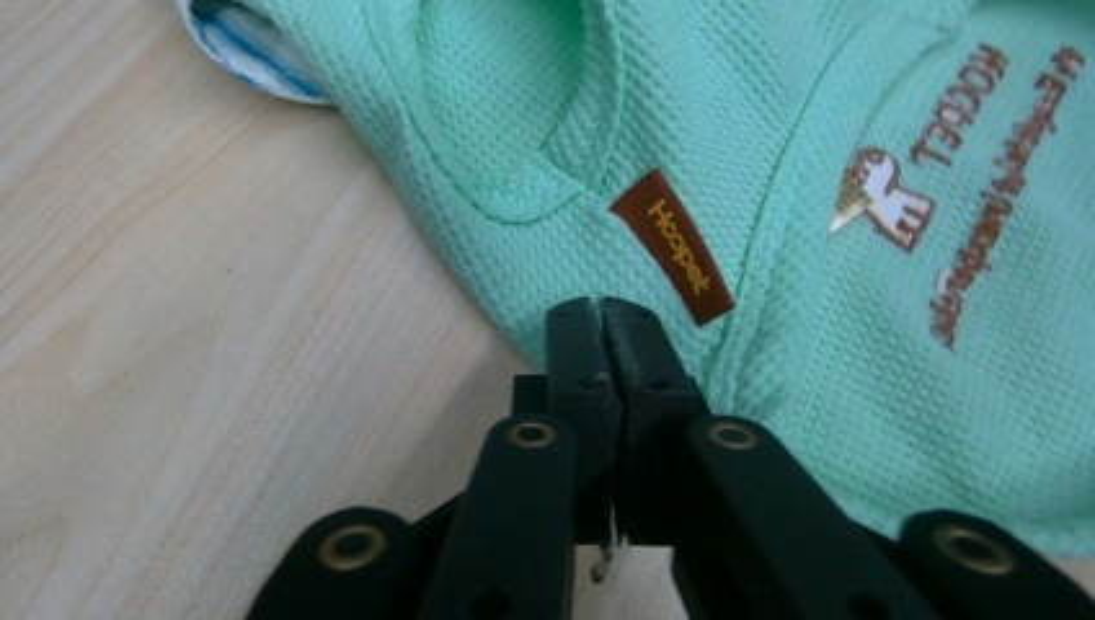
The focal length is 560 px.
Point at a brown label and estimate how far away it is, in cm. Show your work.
Location: (652, 210)
Edges: (634, 187), (727, 311)
Apparent span = √((727 − 634)² + (311 − 187)²) = 155 px
Physical span ≈ 3.0 cm
Distance from the camera = focal length × physical span ÷ apparent span = 560 × 3.0 ÷ 155 = 10.8 cm
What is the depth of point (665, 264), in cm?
10.6
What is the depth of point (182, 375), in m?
0.110
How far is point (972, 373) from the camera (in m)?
0.108
